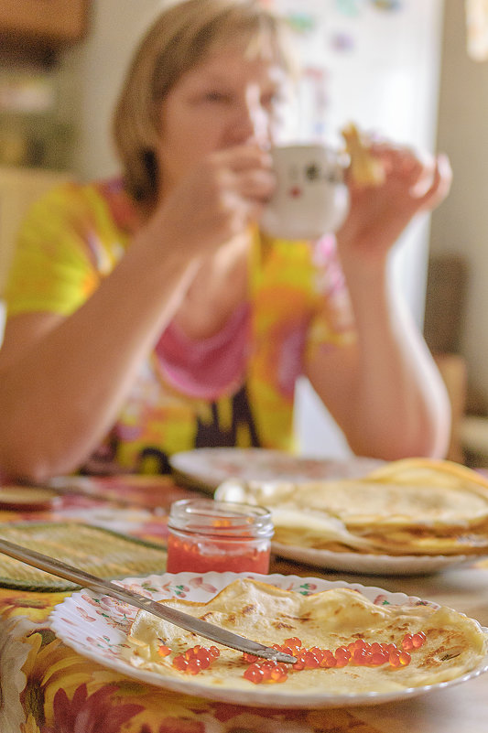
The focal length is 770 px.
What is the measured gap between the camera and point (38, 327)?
123 cm

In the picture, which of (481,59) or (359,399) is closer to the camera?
(359,399)

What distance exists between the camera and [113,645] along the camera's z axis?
1.37 feet

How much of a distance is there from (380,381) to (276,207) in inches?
15.3

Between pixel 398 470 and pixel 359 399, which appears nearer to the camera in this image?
pixel 398 470

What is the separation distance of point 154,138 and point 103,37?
157 cm

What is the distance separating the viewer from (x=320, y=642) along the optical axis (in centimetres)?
46

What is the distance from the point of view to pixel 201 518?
2.04 feet

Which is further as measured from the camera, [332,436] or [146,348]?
[332,436]

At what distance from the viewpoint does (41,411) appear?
1.05 metres

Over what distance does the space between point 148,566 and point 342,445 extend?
212 cm

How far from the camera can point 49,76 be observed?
324cm

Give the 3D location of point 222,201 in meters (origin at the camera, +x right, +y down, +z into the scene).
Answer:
(-0.03, -0.22, 1.04)

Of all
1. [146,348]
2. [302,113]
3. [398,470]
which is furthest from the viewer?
[302,113]

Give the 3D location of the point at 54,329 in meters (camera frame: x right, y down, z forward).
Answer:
(-0.27, -0.05, 1.09)

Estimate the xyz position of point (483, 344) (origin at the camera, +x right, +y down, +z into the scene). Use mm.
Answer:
(1045, -96, 3373)

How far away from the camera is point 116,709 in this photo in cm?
40

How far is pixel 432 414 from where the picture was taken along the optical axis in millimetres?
1336

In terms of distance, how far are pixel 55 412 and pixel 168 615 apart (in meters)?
0.65

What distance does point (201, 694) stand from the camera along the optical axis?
37 centimetres

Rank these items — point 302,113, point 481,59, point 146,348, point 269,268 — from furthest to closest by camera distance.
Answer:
1. point 481,59
2. point 302,113
3. point 269,268
4. point 146,348

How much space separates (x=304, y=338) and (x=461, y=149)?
2323 millimetres

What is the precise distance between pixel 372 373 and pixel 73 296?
53 centimetres
